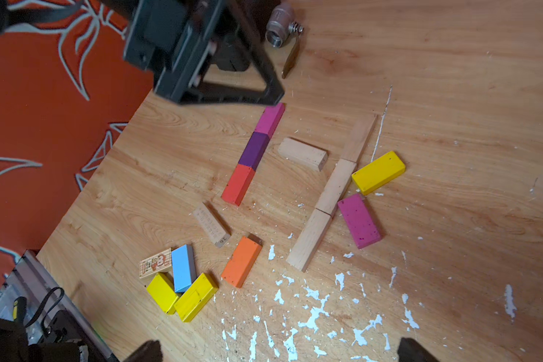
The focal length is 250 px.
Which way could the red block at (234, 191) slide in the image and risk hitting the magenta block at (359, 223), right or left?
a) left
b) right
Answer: b
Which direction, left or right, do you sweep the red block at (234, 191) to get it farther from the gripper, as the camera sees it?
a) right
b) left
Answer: b
